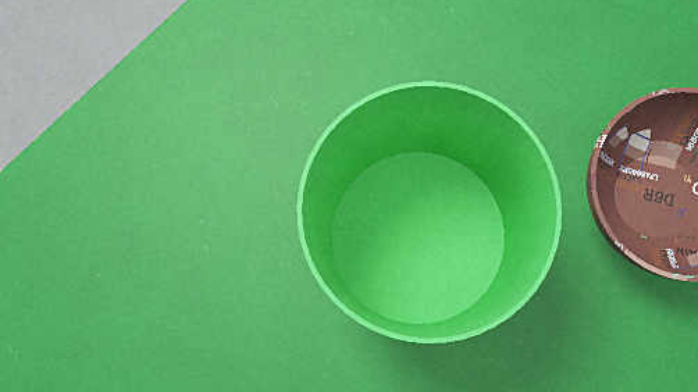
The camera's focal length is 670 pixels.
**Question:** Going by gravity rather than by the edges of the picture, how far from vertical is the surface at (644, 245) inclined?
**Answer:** 45 deg

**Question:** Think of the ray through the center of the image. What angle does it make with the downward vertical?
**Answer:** 10 deg

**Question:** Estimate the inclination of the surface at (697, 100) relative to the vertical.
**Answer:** 9 deg

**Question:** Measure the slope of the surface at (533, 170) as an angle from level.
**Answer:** 89 deg

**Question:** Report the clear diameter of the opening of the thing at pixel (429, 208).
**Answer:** 12.3 cm

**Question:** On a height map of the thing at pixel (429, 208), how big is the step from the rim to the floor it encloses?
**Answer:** 13.5 cm

